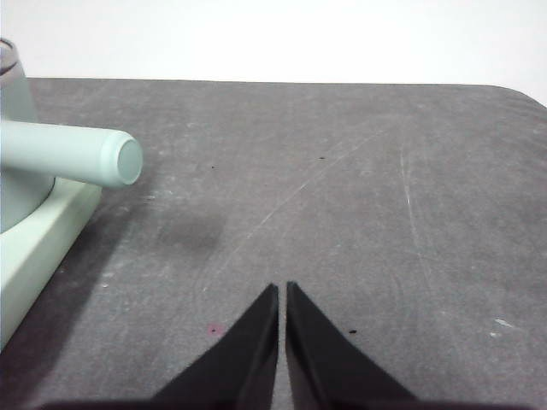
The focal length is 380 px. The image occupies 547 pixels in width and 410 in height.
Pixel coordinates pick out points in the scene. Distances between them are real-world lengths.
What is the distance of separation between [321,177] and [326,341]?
337mm

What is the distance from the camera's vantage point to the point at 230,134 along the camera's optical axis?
0.50 meters

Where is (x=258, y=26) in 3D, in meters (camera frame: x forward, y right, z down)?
(0.644, -0.036, -0.296)

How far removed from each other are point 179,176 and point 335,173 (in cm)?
16.9

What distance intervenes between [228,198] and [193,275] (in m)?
0.11

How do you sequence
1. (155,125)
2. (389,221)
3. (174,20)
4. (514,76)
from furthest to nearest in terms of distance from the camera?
(514,76), (174,20), (155,125), (389,221)

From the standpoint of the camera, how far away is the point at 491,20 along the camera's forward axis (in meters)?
0.63

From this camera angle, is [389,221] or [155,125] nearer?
[389,221]

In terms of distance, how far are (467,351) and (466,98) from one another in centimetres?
52.0

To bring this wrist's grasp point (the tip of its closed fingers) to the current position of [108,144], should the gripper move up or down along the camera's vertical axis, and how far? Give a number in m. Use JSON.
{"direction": "up", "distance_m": 0.060}

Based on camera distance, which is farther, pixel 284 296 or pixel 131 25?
pixel 131 25

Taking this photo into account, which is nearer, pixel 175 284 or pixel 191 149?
pixel 175 284

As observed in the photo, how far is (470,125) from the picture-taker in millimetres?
543

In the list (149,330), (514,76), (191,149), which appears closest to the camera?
(149,330)

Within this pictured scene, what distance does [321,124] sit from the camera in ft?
1.75

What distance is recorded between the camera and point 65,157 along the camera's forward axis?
0.20 m

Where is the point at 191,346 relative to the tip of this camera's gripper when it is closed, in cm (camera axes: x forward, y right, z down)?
(11.6, -5.6, 5.9)

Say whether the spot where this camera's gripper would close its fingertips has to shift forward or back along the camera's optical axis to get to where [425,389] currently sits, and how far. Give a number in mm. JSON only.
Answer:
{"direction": "forward", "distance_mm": 97}

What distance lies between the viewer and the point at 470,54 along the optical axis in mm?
662

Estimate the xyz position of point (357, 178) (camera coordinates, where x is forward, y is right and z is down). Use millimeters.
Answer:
(414, 83, -27)

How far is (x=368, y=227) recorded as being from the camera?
0.34 m

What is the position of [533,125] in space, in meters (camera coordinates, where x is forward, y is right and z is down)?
(0.550, 0.360, -0.111)

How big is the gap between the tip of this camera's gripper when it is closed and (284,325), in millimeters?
138

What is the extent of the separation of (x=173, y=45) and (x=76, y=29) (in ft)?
0.52

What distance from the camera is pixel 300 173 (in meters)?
0.42

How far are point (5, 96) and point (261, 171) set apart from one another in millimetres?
243

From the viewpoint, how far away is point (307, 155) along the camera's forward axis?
1.498ft
